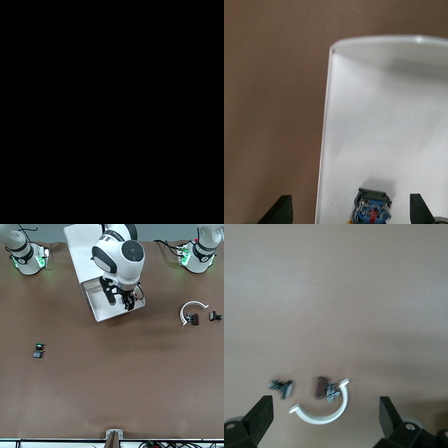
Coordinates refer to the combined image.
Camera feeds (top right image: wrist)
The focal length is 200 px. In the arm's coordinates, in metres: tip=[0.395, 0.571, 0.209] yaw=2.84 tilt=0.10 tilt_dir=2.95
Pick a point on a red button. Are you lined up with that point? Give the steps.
Red button: pixel (372, 213)
Where the gripper would land: (348, 171)
Error right in the picture ≈ 0.024 m
Error up in the picture ≈ -0.045 m
Picture right, in the arm's axes = (cos(yaw), sin(yaw)) = (cos(2.84), sin(2.84)) = (-0.955, 0.297)
Picture up, in the arm's axes = (-sin(yaw), cos(yaw)) = (-0.297, -0.955)
Move = error right × picture right + error up × picture up = 0.024 × (-0.955, 0.297) + (-0.045) × (-0.297, -0.955) = (-0.010, 0.050) m
Target = tip + move = (0.395, 0.571) + (-0.010, 0.050) = (0.385, 0.621) m
Length of the move = √((-0.010)² + 0.050²) = 0.051 m
Lined up (within 0.02 m)? 0.051 ≥ 0.02, so no
